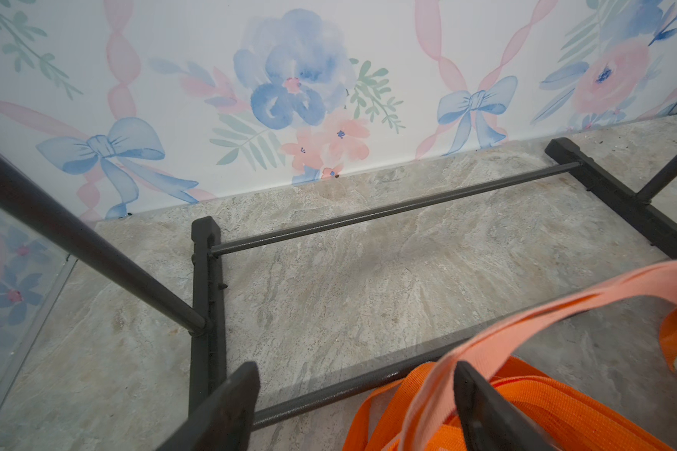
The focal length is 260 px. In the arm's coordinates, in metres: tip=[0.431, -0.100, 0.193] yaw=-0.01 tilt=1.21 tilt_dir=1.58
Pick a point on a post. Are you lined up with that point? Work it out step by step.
Post: pixel (113, 266)
Going straight down, the gripper lands at: (365, 430)
Error right in the picture ≈ -0.163 m
Error up in the picture ≈ 0.069 m
Picture right, in the arm's axes = (cos(yaw), sin(yaw)) = (cos(-0.01), sin(-0.01)) = (1.000, -0.010)
Picture up, in the arm's axes = (-sin(yaw), cos(yaw)) = (0.010, 1.000)
Move = error right × picture right + error up × picture up = -0.163 × (1.000, -0.010) + 0.069 × (0.010, 1.000) = (-0.162, 0.071) m
New position = tip + move = (0.431, -0.100) + (-0.162, 0.071) = (0.269, -0.029) m
Length of the move = √((-0.162)² + 0.071²) = 0.177 m
Lined up (within 0.02 m)? 0.177 ≥ 0.02, so no
